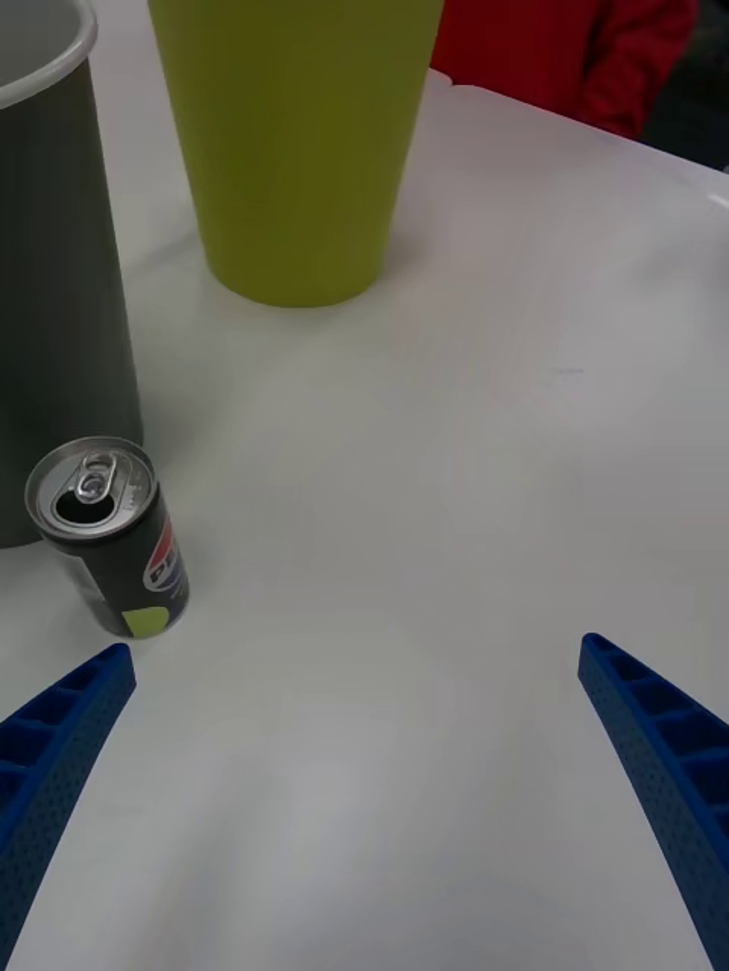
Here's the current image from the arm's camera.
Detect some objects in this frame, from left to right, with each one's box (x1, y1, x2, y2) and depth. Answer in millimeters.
1. dark gray cup: [0, 0, 143, 546], 275 mm
2. black soda can: [26, 437, 190, 637], 246 mm
3. yellow-green cup: [150, 0, 442, 306], 364 mm

